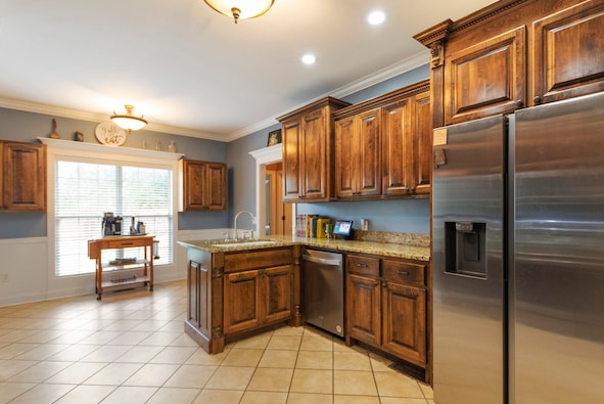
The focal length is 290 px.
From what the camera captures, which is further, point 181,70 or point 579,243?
point 181,70

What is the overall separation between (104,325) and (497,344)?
3.76 metres

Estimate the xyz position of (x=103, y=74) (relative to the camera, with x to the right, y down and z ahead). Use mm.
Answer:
(-2166, -1399, 3281)

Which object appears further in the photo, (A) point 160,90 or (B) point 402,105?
(A) point 160,90

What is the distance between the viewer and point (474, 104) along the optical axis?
1.74m

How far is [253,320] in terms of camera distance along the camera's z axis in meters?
2.89

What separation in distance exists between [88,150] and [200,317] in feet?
11.5

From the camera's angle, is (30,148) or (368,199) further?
(30,148)

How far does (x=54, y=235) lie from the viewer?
4.42 meters

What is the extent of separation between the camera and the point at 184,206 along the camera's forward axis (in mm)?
5234

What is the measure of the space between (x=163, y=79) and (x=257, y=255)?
2293 millimetres

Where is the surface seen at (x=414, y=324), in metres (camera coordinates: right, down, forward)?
(0.85, 0.92, 2.19)

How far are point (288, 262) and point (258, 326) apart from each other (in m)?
0.70

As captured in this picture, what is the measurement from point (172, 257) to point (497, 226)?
5.25 meters

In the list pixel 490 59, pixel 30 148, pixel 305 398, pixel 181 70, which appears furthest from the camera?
pixel 30 148

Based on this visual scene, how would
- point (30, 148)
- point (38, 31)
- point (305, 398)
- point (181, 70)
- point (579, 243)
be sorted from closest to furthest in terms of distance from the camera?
point (579, 243) → point (305, 398) → point (38, 31) → point (181, 70) → point (30, 148)

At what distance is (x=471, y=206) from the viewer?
1.68 meters

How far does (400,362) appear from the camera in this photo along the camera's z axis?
95.8 inches

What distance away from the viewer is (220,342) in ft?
8.76

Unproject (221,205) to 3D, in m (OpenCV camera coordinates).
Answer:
(-1.52, 0.06, 5.59)

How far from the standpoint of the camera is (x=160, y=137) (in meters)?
5.31

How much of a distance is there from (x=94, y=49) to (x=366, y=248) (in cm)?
310

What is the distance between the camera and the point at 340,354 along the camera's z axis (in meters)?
2.60
